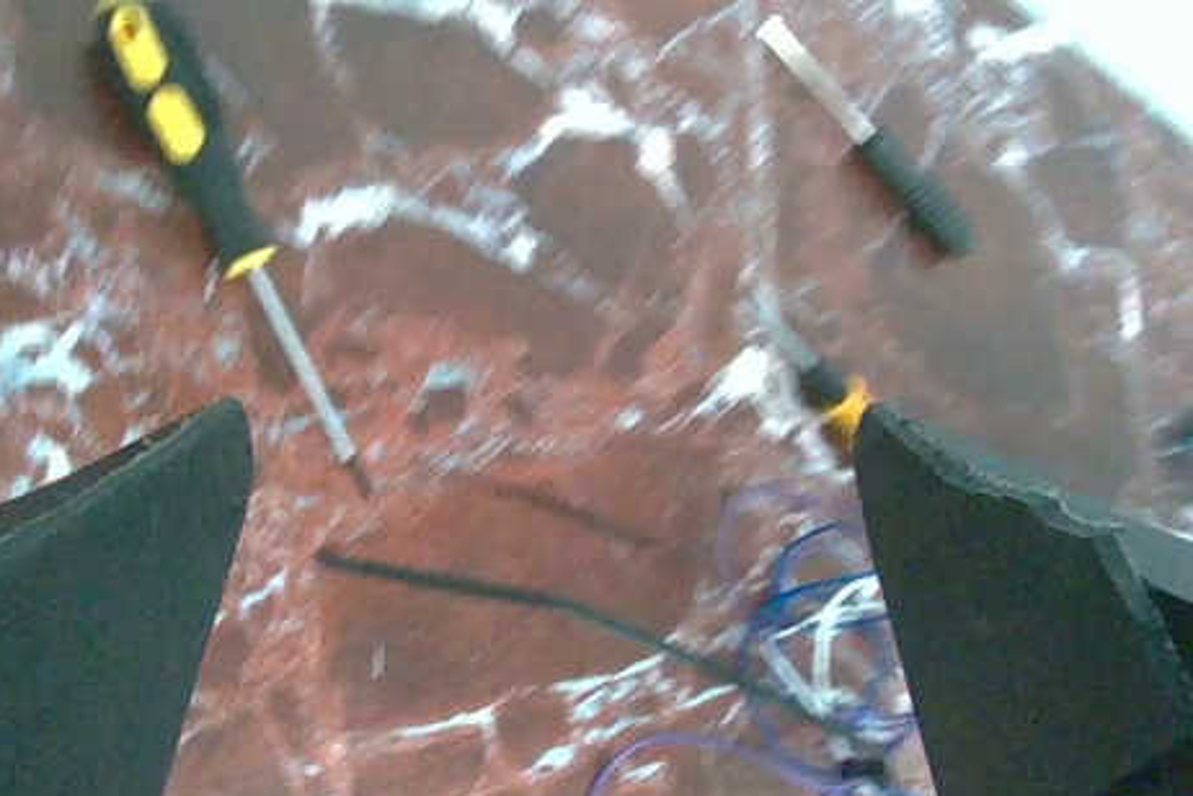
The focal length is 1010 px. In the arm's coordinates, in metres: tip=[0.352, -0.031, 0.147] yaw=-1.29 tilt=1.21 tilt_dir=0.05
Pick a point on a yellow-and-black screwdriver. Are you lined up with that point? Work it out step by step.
Yellow-and-black screwdriver: pixel (179, 135)
Going straight down, the gripper lands at: (235, 488)
Gap right in the image ≈ -0.027 m
Gap up in the image ≈ 0.093 m
Image right, in the arm's axes = (cos(yaw), sin(yaw)) = (cos(-1.29), sin(-1.29)) = (0.277, -0.961)
Image up, in the arm's axes = (-sin(yaw), cos(yaw)) = (0.961, 0.277)
Move = gap right × image right + gap up × image up = -0.027 × (0.277, -0.961) + 0.093 × (0.961, 0.277) = (0.082, 0.052) m
Goal = tip + move = (0.352, -0.031) + (0.082, 0.052) = (0.434, 0.021) m
Length of the move = √(0.082² + 0.052²) = 0.097 m
Lined up (within 0.02 m)? 0.097 ≥ 0.02, so no
